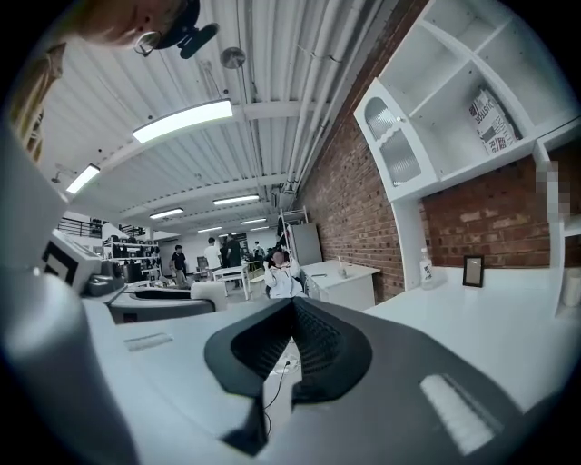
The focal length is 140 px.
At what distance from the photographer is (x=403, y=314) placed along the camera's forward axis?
1.337 ft

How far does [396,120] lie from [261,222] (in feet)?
13.765

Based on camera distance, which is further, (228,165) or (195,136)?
(228,165)

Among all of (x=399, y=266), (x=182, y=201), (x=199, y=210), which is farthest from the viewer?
(x=199, y=210)

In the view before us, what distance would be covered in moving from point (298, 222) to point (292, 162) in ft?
5.000

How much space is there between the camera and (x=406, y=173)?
0.485 m

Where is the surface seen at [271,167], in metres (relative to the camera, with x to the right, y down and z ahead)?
(-0.452, -1.410, 2.845)

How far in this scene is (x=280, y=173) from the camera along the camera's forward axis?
10.379 feet

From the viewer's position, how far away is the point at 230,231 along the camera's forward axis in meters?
4.201

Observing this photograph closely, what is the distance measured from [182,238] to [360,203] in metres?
5.455

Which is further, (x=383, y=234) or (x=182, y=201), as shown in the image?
(x=182, y=201)

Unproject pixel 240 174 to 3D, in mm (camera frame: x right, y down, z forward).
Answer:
(-1169, -1267, 2831)

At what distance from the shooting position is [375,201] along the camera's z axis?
108.5cm

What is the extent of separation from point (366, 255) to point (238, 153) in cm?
251.9

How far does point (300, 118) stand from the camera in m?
1.282

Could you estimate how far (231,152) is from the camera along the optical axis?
2.079 metres

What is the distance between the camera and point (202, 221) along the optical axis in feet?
13.350

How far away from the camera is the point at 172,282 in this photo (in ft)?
10.343

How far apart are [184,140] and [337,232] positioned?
2.643 m

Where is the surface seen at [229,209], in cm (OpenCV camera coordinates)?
(-197.5, -69.1, 403.7)

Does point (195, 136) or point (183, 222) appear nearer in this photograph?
point (195, 136)

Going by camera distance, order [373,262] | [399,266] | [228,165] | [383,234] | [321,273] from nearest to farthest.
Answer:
1. [399,266]
2. [383,234]
3. [373,262]
4. [321,273]
5. [228,165]

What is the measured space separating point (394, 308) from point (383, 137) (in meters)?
0.817
